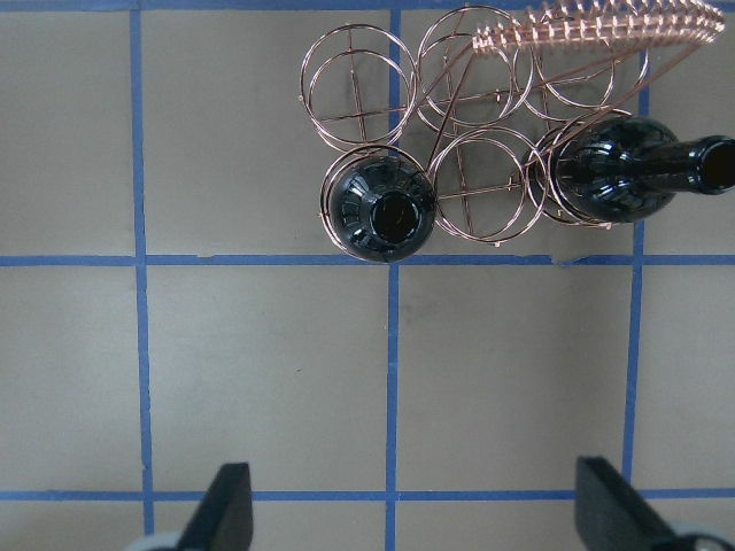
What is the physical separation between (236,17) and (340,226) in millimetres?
269

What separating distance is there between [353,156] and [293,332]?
0.178 meters

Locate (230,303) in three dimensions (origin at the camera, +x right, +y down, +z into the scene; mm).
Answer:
(-139, 30, 513)

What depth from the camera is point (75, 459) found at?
0.526 metres

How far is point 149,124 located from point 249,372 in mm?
254

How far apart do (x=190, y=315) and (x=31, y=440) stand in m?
0.205

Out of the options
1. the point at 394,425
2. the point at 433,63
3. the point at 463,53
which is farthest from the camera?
the point at 394,425

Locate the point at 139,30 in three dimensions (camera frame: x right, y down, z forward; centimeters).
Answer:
(-21.7, -22.4, 48.9)

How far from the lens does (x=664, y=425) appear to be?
528 millimetres

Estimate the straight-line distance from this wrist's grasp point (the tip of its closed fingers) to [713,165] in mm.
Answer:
215

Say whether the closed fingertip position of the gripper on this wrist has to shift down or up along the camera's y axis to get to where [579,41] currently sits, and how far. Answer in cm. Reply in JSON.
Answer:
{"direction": "up", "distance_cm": 14.0}

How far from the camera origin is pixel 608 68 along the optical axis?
49.4cm

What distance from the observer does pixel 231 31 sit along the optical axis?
1.606 ft

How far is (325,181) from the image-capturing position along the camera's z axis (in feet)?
1.331

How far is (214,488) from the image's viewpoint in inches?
5.05

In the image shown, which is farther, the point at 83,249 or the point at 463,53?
the point at 83,249

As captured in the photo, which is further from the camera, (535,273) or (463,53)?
(535,273)

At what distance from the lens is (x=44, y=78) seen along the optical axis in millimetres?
492

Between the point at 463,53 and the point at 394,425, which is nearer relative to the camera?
the point at 463,53

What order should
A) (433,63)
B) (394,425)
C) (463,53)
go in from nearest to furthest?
(463,53) < (433,63) < (394,425)

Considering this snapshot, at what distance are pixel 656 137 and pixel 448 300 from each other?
23.9 cm

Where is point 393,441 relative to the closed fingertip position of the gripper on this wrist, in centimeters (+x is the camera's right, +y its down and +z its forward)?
(0.8, 10.8, 36.8)

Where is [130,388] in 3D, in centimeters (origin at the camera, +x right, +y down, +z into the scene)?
(-24.0, 11.4, 52.0)

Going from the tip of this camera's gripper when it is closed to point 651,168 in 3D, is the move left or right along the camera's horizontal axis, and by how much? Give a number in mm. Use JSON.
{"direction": "right", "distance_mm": 148}

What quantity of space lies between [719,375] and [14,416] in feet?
2.296

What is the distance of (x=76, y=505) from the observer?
531 mm

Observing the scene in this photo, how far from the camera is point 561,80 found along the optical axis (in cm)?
49.6
